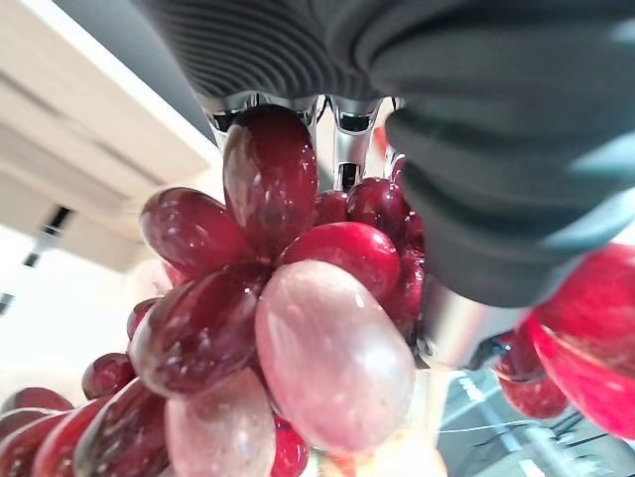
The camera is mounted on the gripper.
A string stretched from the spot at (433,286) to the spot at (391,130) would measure 3.7 cm.
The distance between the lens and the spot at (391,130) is 6.1 cm.
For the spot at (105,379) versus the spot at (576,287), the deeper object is the spot at (105,379).
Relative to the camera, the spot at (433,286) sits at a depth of 7.5 cm.
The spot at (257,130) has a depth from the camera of 7.7 cm.
